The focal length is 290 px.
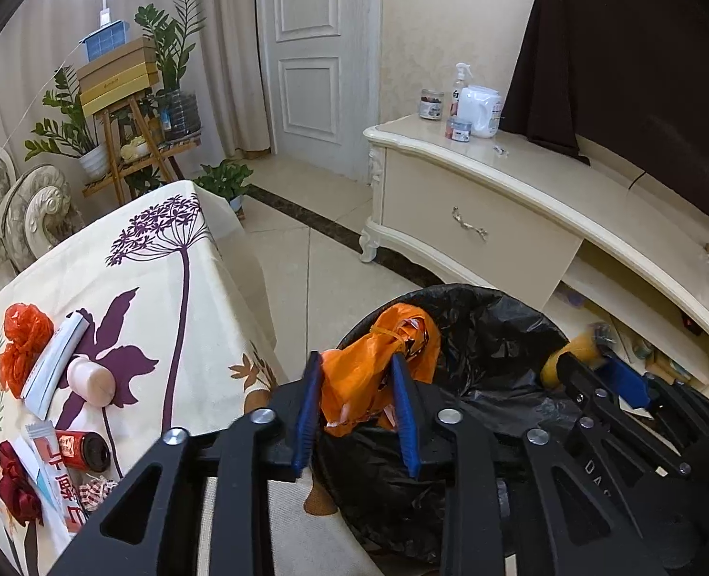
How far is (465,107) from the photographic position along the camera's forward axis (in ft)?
2.306

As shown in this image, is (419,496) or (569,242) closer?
(419,496)

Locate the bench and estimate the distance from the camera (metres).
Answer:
[176,248], 0.215 metres

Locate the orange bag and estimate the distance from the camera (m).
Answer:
(376, 362), 0.110 m

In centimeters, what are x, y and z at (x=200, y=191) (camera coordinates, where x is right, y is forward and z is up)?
(-20.0, 33.1, 12.6)

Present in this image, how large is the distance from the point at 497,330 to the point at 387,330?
0.714ft

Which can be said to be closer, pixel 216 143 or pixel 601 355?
pixel 601 355

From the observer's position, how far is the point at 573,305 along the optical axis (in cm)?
73.1

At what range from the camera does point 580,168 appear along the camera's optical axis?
0.688 m

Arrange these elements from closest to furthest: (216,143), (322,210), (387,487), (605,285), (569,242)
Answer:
(387,487)
(569,242)
(605,285)
(322,210)
(216,143)

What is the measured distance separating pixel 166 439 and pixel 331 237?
3.989 ft

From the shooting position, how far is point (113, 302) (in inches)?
6.87

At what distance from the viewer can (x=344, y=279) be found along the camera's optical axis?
107.9 centimetres

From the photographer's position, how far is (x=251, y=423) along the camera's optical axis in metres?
0.073

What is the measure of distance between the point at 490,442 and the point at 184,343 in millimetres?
163

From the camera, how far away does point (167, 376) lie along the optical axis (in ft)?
0.446

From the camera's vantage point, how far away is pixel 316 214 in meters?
1.376

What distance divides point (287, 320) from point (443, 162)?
677mm

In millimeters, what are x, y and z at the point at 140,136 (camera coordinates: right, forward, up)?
(-827, 800, 583)
